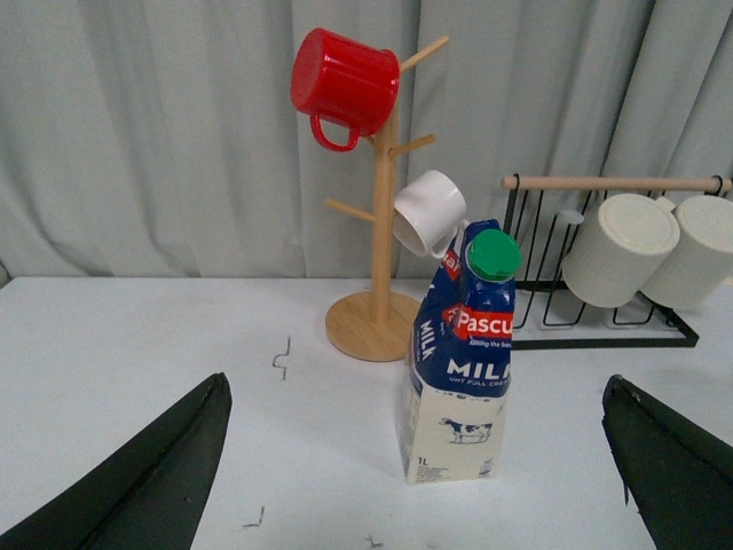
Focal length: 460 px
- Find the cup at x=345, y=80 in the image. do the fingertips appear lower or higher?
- lower
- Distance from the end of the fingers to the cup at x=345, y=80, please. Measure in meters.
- roughly 0.314m
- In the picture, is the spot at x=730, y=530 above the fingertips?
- no
